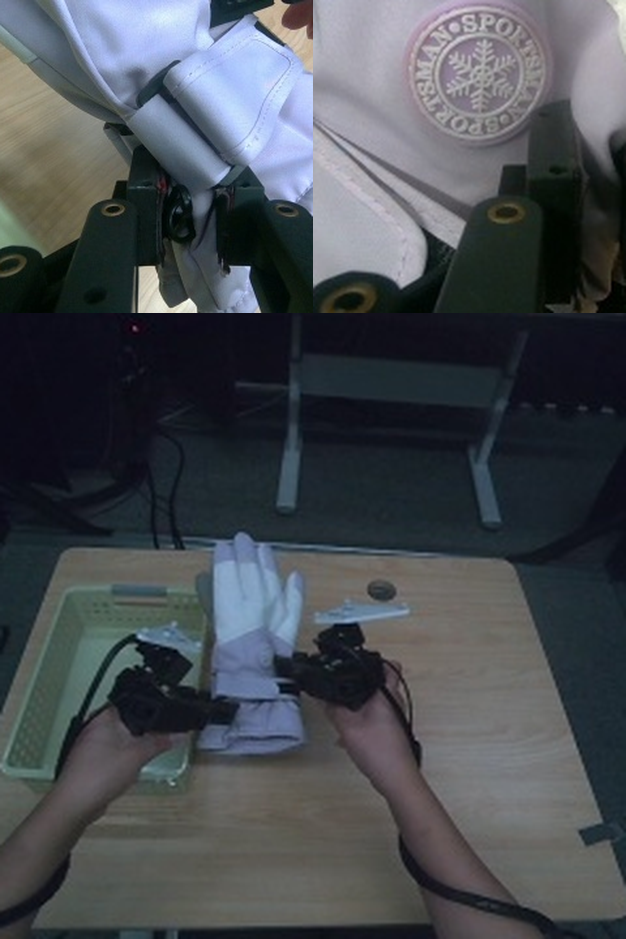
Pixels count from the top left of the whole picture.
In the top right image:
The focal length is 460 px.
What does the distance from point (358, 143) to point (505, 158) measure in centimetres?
3.1

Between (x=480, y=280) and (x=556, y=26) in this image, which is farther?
(x=556, y=26)

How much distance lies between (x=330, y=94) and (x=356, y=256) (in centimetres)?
3.4

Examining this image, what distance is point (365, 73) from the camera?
0.10m

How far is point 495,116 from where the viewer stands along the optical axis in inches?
3.75

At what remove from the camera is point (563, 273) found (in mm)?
82

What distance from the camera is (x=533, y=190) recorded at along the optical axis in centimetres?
7.7

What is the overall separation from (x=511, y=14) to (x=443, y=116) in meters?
0.03

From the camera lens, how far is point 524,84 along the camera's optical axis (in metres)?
0.09

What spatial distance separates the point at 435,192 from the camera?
104 millimetres

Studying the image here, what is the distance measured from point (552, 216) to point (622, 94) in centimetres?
3.0

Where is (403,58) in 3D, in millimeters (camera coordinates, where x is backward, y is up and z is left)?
(-91, 19, 12)

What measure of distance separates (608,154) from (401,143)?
1.71 inches

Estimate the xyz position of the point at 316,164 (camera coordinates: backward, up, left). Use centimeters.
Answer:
(-10.1, -0.1, 3.1)

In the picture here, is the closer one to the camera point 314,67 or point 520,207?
point 520,207

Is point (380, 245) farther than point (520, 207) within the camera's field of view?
Yes

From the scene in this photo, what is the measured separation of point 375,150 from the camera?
0.10 m

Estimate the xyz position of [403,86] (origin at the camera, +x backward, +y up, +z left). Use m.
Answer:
(-0.094, 0.014, 0.013)

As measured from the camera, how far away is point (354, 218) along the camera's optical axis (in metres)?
0.10

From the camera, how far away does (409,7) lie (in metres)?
0.09

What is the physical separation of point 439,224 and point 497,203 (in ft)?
0.08
